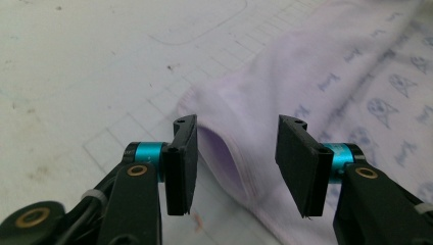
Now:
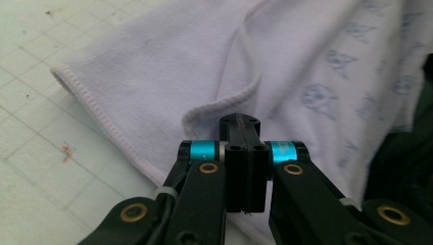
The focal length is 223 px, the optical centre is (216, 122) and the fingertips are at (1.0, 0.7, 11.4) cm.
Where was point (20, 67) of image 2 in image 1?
[150, 122]
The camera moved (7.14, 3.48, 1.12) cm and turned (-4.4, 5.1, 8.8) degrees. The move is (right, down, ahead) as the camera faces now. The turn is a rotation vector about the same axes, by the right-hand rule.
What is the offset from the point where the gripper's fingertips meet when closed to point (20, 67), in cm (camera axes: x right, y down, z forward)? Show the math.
In image 1: (150, 122)
Lens distortion: small
Without the rotation = (150, 122) rotated by (4.4, -5.1, -8.8) degrees = (127, 117)
Parallax in x = 127 − 20 = 107 px
Pixels from centre = 127 − 216 = -89 px
Depth = (focal length × move right − pixels from centre × move ahead) ÷ parallax = (223 × 7.14 − (-89) × 1.12) ÷ 107 = (1592.22 − (-99.68)) ÷ 107 = 1691.9 ÷ 107 = 15.8 cm
Right of the camera ≈ -14.1 cm
Down from the camera ≈ -3.9 cm
From the fingertips = (right, down, depth) − fingertips = (-14.1, -3.9, 15.8) − (1.0, 0.7, 11.4) = (-15.1, -4.6, 4.4) cm
Between the fingers? no
